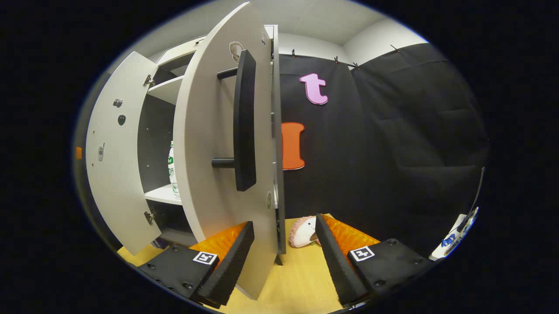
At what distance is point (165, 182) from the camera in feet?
1.567

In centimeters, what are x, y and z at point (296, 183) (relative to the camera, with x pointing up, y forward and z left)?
(-15.8, 83.1, -10.2)

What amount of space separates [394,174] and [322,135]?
0.568 metres

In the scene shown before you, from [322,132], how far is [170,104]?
0.874m

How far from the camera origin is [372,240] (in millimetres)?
73

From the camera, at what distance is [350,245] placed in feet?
0.250

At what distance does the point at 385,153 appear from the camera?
73.5cm

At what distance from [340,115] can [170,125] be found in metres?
1.002

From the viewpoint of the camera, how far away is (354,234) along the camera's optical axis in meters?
0.090

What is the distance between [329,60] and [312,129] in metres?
0.732

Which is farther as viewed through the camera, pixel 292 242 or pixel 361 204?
pixel 361 204

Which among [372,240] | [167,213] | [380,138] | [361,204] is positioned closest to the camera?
[372,240]

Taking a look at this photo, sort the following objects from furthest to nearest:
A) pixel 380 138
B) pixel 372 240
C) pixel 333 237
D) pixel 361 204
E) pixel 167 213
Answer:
pixel 361 204 → pixel 380 138 → pixel 167 213 → pixel 333 237 → pixel 372 240

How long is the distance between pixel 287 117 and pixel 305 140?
18.7cm

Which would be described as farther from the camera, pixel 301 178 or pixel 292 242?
pixel 301 178

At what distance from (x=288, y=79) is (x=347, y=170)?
2.583ft

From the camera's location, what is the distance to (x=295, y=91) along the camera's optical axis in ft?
2.569

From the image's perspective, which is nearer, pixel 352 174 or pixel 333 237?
pixel 333 237

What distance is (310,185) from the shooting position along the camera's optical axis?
2.756 feet

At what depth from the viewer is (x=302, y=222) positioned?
23.99 inches

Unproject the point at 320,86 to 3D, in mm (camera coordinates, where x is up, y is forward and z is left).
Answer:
(570, 797, -278)

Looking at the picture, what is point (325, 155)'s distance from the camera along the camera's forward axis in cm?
83.2

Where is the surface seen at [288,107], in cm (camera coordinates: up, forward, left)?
(36.3, 78.7, -4.9)
